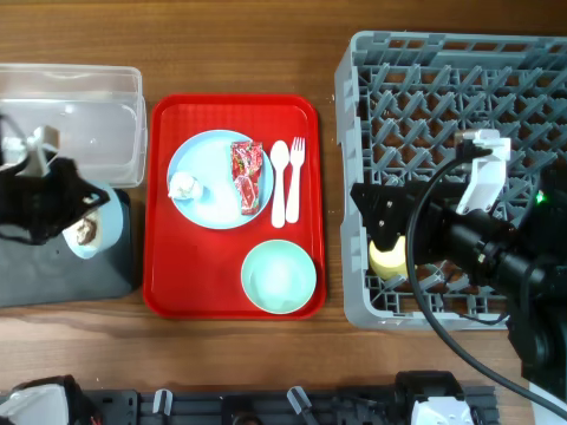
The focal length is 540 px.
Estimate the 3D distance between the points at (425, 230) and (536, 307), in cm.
11.3
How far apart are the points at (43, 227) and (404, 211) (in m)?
0.429
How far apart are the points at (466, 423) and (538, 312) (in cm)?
29.6
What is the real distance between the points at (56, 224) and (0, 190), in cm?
12.7
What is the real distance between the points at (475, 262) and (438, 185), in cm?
12.8
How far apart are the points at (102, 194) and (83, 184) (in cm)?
3.7
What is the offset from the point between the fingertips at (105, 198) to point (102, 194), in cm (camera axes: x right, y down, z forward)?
-0.3, -0.6, -0.7
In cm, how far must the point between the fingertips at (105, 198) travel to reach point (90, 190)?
3.1
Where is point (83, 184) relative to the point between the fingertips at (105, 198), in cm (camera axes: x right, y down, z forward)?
-2.2, -1.8, -3.7
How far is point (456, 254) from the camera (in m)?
0.498
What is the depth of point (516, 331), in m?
0.415
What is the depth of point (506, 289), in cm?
46.6
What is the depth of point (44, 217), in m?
0.647
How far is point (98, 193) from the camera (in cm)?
73.6
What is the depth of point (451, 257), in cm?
50.6
